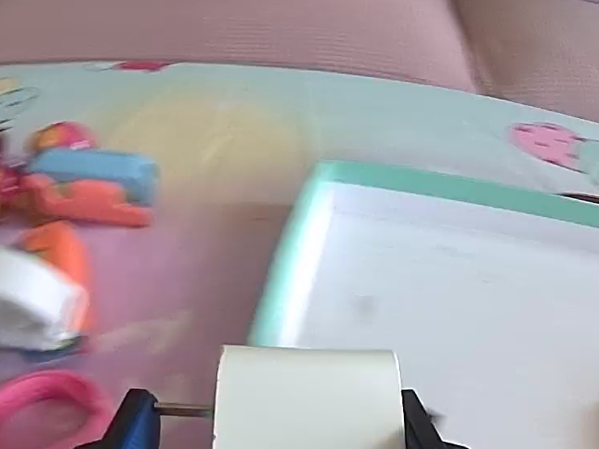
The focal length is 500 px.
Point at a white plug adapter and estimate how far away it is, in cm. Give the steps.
Location: (305, 435)
Opposite edges: (213, 435), (403, 441)
Apparent size = sqrt((403 - 213)^2 + (441 - 435)^2) = 190 px
Actual size: about 4.0 cm
Depth = focal length * actual size / apparent size = 500 * 4.0 / 190 = 10.5 cm
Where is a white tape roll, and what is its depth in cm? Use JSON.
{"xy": [14, 293], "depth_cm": 16.9}
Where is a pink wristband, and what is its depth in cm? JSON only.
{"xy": [38, 419], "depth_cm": 19.3}
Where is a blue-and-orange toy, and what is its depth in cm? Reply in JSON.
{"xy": [95, 184], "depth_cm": 24.4}
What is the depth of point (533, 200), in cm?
22.2
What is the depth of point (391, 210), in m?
0.25
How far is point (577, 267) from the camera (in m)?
0.22
